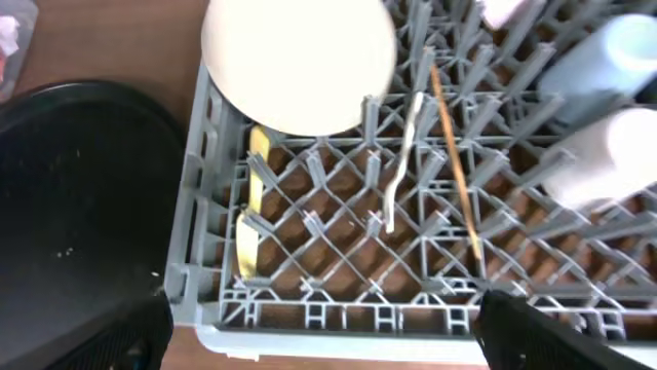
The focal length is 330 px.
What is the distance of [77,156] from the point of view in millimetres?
421

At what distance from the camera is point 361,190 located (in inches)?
14.52

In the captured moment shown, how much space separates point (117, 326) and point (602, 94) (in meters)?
0.428

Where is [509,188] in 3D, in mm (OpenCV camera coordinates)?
(199, 5, 359)

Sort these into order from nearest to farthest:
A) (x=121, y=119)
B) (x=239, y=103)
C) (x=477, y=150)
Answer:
(x=239, y=103) → (x=477, y=150) → (x=121, y=119)

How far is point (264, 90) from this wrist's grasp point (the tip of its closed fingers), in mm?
242

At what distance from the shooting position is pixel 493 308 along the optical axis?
8.9cm

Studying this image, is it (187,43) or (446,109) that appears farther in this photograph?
(187,43)

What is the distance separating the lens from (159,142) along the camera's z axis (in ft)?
1.365

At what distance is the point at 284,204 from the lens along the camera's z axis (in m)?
0.377

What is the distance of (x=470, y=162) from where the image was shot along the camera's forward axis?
1.186 feet

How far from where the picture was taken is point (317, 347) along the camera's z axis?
30.2 centimetres

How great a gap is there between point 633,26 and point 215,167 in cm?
40.1

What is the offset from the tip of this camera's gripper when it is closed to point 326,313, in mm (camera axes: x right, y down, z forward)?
(2, 95, 238)

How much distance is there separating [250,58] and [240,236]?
17.0 centimetres

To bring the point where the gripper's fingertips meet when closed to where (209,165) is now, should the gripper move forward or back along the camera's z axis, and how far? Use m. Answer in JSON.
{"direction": "forward", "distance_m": 0.208}

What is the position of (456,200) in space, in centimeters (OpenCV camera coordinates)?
(13.9, 1.8, 35.3)

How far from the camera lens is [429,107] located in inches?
13.48

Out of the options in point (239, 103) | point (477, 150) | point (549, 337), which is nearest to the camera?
point (549, 337)

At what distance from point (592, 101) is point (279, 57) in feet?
1.047

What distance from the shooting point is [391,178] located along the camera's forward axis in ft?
1.221

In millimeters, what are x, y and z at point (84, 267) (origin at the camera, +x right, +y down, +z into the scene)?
(-274, 95, 375)

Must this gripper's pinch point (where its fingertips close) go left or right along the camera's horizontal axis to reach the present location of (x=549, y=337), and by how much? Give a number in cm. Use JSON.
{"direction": "right", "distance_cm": 4.6}

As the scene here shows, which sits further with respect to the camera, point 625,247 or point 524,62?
point 524,62

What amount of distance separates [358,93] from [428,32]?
0.572 ft

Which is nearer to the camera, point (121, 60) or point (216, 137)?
point (216, 137)

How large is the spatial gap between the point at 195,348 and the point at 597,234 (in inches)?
16.29
